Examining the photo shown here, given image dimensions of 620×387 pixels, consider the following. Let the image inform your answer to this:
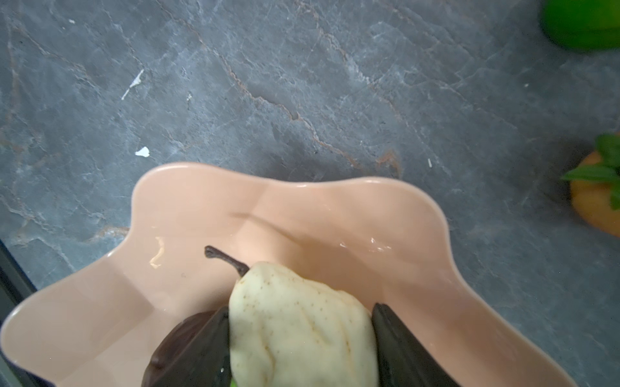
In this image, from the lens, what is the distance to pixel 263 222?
0.120 m

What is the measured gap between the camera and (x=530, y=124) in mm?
136

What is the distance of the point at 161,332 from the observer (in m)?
0.135

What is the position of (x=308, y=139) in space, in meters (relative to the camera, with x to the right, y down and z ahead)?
(0.003, -0.033, 0.147)

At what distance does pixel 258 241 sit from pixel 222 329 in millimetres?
55

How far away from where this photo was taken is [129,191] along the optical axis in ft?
0.521

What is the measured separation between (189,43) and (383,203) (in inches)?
6.31

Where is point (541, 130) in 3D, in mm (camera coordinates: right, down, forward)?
(150, -36, 136)

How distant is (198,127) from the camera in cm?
15.2

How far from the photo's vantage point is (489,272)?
14.5 cm

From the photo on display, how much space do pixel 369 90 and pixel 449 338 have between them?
0.463 feet

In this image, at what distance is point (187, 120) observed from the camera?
15.2cm

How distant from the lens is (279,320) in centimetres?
8.1

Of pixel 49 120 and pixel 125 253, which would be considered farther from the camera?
pixel 49 120

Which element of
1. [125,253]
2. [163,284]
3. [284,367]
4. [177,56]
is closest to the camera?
[284,367]

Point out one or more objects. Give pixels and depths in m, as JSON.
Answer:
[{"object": "peach fruit bowl", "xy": [302, 207], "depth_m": 0.106}, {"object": "cream pear", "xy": [294, 328], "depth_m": 0.080}]

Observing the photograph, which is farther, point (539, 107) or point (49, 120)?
point (49, 120)

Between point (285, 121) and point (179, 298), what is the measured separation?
127 mm
